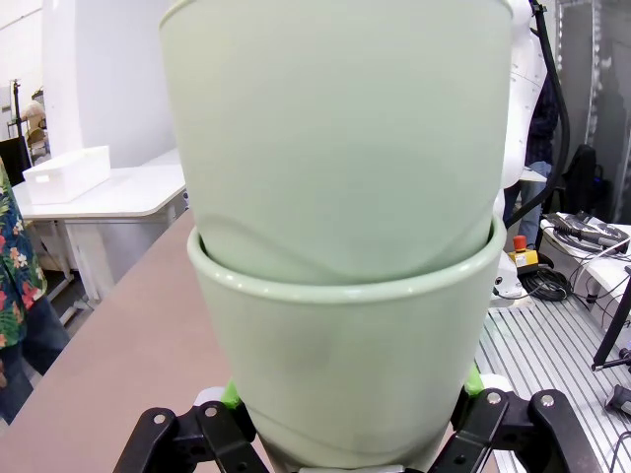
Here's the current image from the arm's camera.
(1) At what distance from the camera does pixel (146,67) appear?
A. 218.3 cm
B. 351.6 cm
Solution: A.
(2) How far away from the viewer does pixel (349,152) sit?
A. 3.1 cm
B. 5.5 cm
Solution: B.
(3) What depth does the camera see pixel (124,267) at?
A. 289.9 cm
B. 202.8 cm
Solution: B.
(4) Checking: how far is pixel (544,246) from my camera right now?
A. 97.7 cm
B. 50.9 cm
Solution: A.
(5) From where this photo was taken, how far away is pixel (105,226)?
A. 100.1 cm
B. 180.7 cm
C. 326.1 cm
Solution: B.
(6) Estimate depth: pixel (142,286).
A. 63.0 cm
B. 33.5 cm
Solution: A.
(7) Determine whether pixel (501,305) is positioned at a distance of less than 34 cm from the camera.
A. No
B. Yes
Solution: A.
